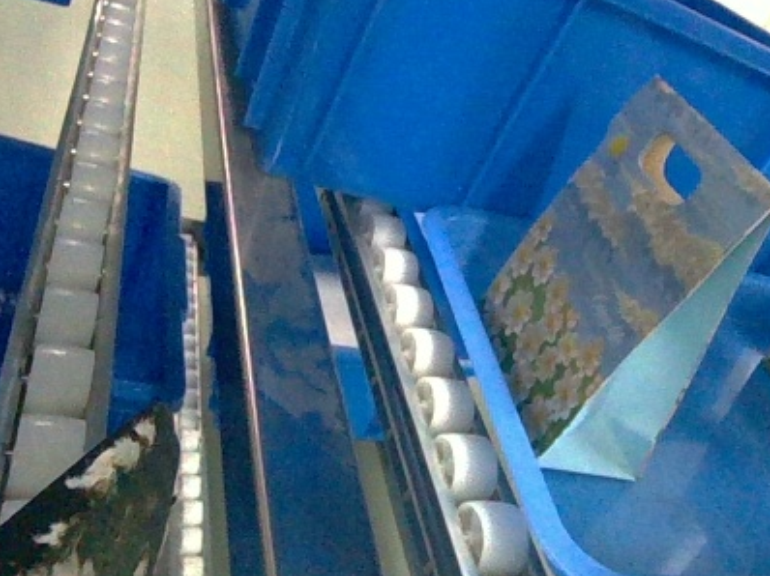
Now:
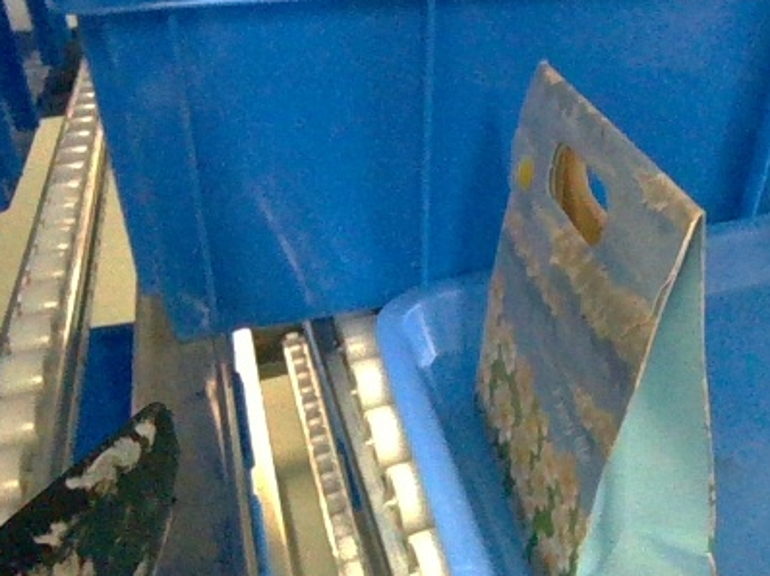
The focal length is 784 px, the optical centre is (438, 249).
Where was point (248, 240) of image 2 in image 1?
[360, 115]
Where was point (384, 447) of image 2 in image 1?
[401, 314]
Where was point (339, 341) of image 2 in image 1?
[367, 226]
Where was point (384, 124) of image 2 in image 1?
[501, 72]
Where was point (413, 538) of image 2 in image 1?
[427, 379]
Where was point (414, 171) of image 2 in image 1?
[501, 116]
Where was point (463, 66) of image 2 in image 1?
[574, 55]
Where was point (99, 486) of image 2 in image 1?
on the gripper
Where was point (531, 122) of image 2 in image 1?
[634, 113]
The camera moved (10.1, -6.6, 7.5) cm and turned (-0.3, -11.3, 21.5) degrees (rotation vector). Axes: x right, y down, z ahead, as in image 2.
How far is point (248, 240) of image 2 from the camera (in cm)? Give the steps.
In image 1: (360, 115)
Lens distortion: small
With the camera's turn undone = (360, 115) rotated by (0.3, 11.3, -21.5) degrees = (467, 121)
Parallax in x = 467 - 248 = 219 px
Pixels from centre = 467 - 438 = 29 px
Depth = (focal length * move right - pixels from centre * move ahead) / parallax = (784 * 10.1 - 29 * 7.5) / 219 = (7918.4 - 217.5) / 219 = 7700.9 / 219 = 35.2 cm
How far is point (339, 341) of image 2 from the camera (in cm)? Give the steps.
In image 1: (367, 226)
Lens distortion: small
With the camera's turn undone = (367, 226) rotated by (0.3, 11.3, -21.5) degrees = (514, 221)
Parallax in x = 514 - 339 = 175 px
Pixels from centre = 514 - 438 = 76 px
Depth = (focal length * move right - pixels from centre * move ahead) / parallax = (784 * 10.1 - 76 * 7.5) / 175 = (7918.4 - 570) / 175 = 7348.4 / 175 = 42.0 cm
